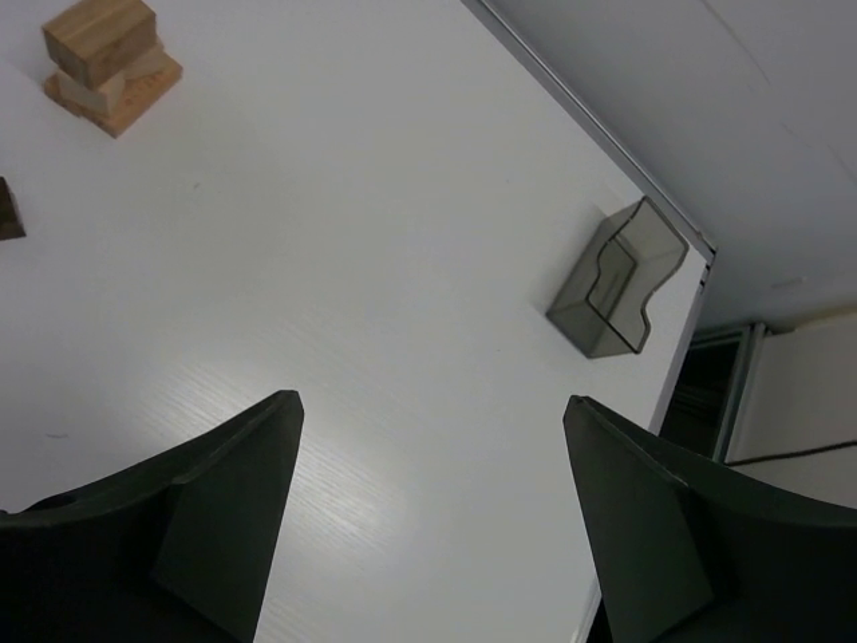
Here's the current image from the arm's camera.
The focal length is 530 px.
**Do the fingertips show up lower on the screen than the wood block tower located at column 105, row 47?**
Yes.

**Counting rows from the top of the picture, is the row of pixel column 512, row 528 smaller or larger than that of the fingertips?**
The row number is larger for pixel column 512, row 528.

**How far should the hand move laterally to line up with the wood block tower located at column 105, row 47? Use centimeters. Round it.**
20 cm to the left, approximately.

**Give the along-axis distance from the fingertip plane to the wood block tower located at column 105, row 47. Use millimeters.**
Looks like 258 mm.

